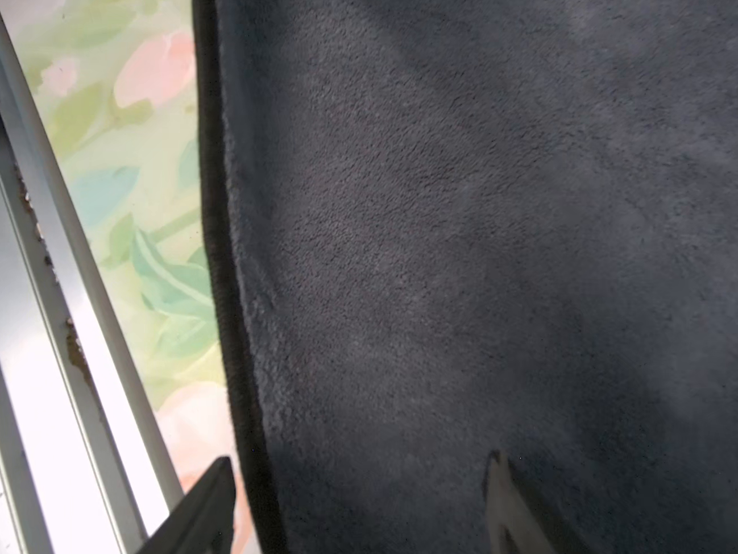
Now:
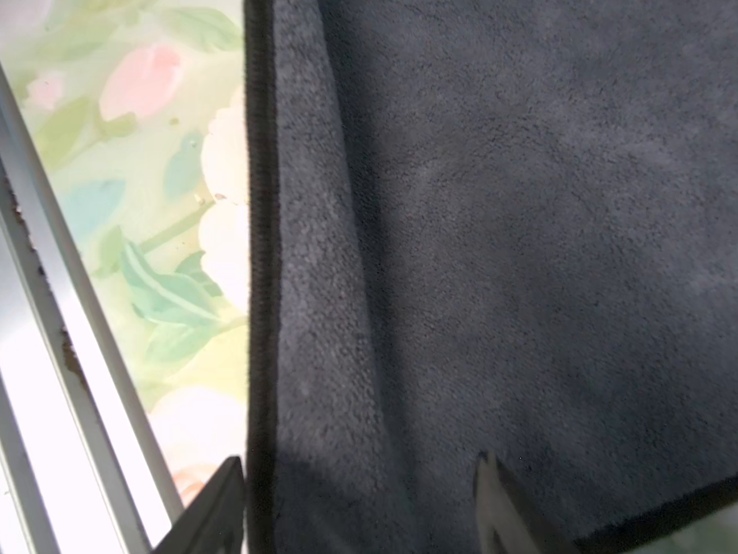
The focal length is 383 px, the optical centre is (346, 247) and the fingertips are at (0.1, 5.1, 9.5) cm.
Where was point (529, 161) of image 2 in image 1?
[577, 168]
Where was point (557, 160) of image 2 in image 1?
[607, 165]
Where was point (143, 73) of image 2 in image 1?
[160, 60]
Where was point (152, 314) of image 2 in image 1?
[162, 306]
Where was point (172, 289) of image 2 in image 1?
[184, 280]
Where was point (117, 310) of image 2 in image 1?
[125, 301]
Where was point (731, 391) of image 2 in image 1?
out of view
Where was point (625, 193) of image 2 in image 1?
[684, 197]
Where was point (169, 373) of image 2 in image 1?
[179, 369]
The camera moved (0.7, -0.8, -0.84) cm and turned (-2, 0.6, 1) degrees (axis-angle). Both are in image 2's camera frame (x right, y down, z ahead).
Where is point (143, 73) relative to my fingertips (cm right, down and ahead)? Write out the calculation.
In image 1: (160, 60)
Lens distortion: small
With the camera's turn undone = (160, 60) rotated by (2, -0.6, -1) degrees = (148, 46)
Disparity in y = 46 − 73 = -27 px
Pixels from centre = 46 − 247 = -201 px
Depth = (focal length × move down − pixels from centre × move ahead) / disparity = (383 × (-0.8) − (-201) × (-0.84)) / (-27) = (-306.4 − 168.84) / (-27) = -475.24 / (-27) = 17.6 cm
Right of the camera ≈ -9.4 cm
Down from the camera ≈ -7.5 cm
From the fingertips = (right, down, depth) − fingertips = (-9.4, -7.5, 17.6) − (0.1, 5.1, 9.5) = (-9.5, -12.6, 8.1) cm
If I closed now, would that point be between the fingertips? no
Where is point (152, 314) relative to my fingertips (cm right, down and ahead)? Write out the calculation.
In image 1: (162, 306)
Lens distortion: small
With the camera's turn undone = (162, 306) rotated by (2, -0.6, -1) degrees = (159, 296)
Disparity in y = 296 − 314 = -18 px
Pixels from centre = 296 − 247 = 49 px
Depth = (focal length × move down − pixels from centre × move ahead) / disparity = (383 × (-0.8) − 49 × (-0.84)) / (-18) = (-306.4 − (-41.16)) / (-18) = -265.24 / (-18) = 14.7 cm
Right of the camera ≈ -7.5 cm
Down from the camera ≈ 2.4 cm
From the fingertips = (right, down, depth) − fingertips = (-7.5, 2.4, 14.7) − (0.1, 5.1, 9.5) = (-7.6, -2.7, 5.2) cm
If I closed now, would that point be between the fingertips? no
